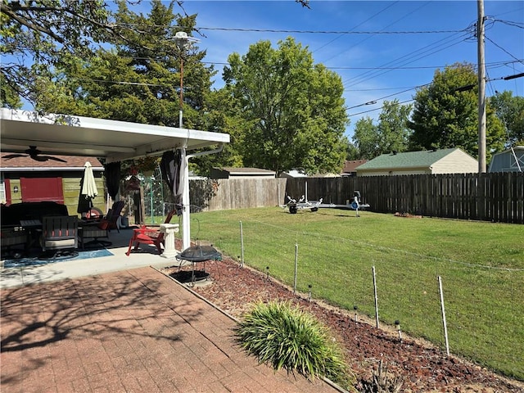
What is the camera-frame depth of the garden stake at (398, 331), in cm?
379.5
